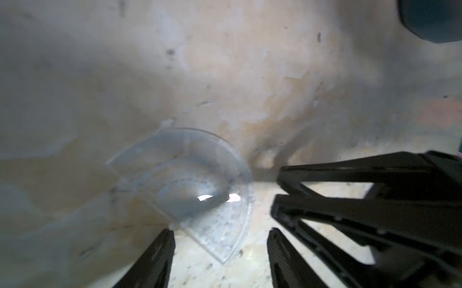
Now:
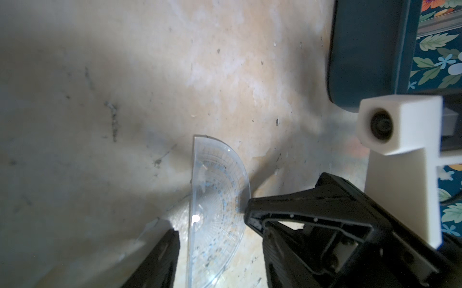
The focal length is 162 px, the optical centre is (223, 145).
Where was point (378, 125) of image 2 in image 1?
moved
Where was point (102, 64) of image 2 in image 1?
out of view
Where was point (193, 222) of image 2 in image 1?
moved
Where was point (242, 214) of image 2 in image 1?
moved
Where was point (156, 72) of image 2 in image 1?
out of view
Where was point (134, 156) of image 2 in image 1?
[145, 40]
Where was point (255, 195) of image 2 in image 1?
moved
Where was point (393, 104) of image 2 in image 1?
moved
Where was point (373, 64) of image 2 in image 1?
out of view
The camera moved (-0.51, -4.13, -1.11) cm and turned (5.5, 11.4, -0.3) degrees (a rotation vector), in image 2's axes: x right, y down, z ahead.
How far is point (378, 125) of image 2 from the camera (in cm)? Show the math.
Match in image 1: it moved, so can't triangulate
Depth by eye ≈ 9.5 cm
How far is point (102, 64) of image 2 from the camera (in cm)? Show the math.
Match in image 1: out of view, so can't triangulate
Depth by eye ≈ 6.5 cm
